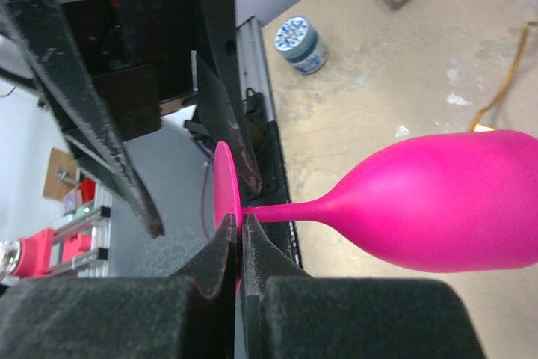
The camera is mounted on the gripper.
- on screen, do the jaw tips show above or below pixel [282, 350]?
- above
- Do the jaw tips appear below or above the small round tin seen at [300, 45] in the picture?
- below
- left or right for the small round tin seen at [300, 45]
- right
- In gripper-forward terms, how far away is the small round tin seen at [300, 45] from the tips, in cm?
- 39.1 cm
